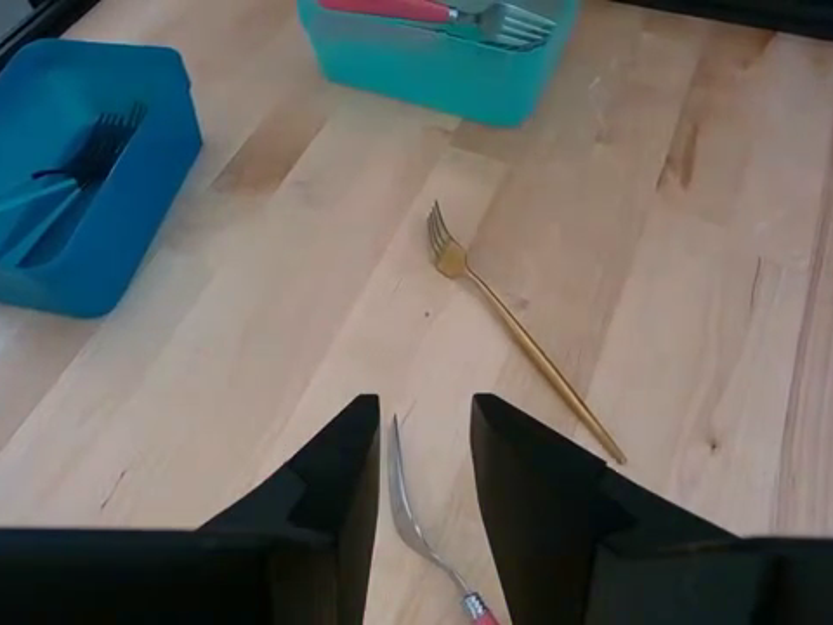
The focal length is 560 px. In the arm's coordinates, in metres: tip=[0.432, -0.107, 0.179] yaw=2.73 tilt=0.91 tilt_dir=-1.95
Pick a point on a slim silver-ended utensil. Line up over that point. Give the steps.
Slim silver-ended utensil: pixel (406, 516)
Going straight down, the gripper lands at: (414, 564)
Offset right in the picture ≈ -0.003 m
Offset up in the picture ≈ 0.022 m
Picture right, in the arm's axes = (cos(yaw), sin(yaw)) = (cos(2.73), sin(2.73)) = (-0.916, 0.400)
Picture up, in the arm's axes = (-sin(yaw), cos(yaw)) = (-0.400, -0.916)
Move = offset right × picture right + offset up × picture up = -0.003 × (-0.916, 0.400) + 0.022 × (-0.400, -0.916) = (-0.006, -0.021) m
New position = tip + move = (0.432, -0.107) + (-0.006, -0.021) = (0.426, -0.128) m
Distance to move = √((-0.006)² + (-0.021)²) = 0.022 m
Already lined up (within 0.02 m)? 0.022 ≥ 0.02, so no
